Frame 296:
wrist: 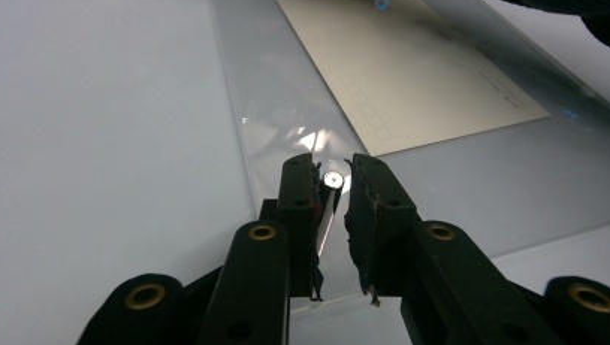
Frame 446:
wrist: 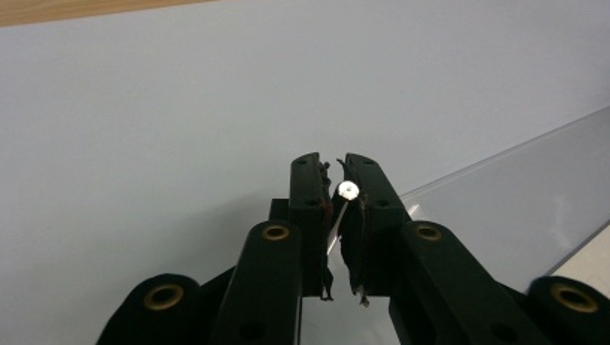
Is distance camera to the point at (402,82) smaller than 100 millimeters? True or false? False
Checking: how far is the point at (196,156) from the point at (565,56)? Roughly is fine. About 304 millimeters
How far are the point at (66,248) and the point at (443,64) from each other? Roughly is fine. About 248 millimeters
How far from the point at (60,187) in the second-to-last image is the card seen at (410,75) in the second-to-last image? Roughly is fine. About 223 millimeters
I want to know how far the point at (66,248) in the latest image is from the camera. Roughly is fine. About 126 millimeters
